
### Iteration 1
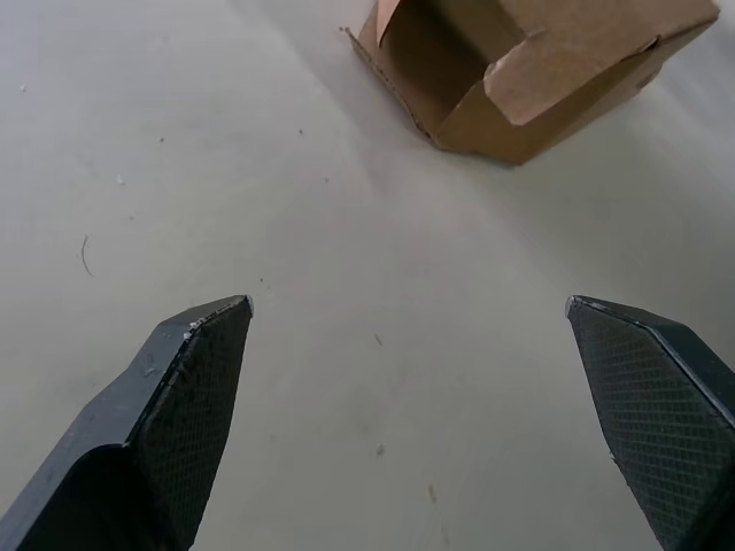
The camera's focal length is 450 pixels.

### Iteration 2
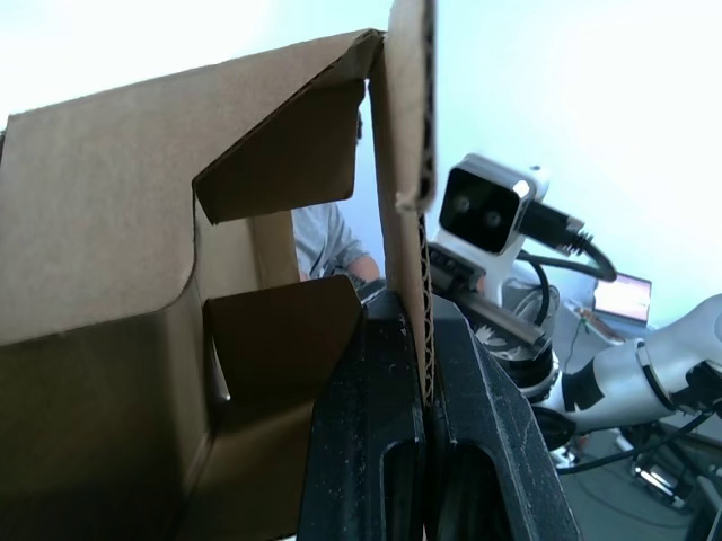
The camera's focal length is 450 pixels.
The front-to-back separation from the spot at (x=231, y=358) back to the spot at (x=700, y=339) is 13.6 centimetres.
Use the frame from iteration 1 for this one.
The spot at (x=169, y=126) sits 15.8 centimetres from the camera.
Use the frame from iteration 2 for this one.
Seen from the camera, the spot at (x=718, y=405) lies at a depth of 29.5 centimetres.
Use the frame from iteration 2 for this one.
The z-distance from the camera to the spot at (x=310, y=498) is 5.5 centimetres.
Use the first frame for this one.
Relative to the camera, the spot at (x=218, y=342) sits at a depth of 8.0 centimetres.
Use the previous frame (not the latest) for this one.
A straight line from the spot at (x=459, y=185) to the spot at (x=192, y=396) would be 15.2 centimetres long.
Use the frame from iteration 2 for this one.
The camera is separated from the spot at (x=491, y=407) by 6.2 centimetres.
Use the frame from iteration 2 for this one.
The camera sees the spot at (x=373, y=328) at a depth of 7.5 centimetres.
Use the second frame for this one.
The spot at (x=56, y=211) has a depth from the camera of 5.9 centimetres.
